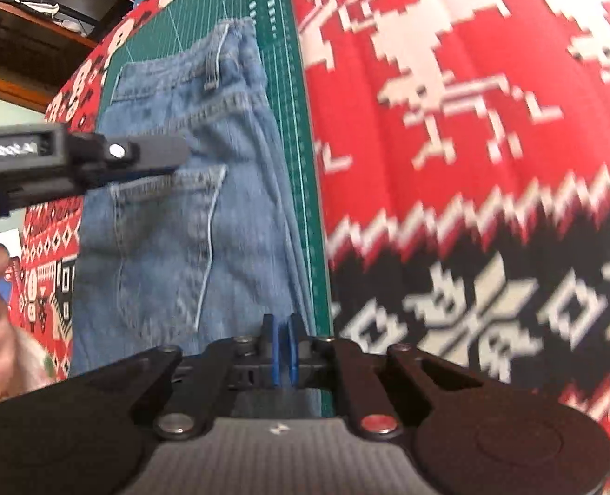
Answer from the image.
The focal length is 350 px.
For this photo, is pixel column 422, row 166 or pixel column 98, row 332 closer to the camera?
pixel column 422, row 166
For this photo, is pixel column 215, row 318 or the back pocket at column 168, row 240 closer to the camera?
pixel column 215, row 318
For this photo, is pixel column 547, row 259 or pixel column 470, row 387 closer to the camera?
pixel column 470, row 387
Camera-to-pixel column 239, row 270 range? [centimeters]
18.5 centimetres
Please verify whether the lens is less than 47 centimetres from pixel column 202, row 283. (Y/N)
Y
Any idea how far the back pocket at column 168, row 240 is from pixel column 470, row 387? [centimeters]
20.1 centimetres
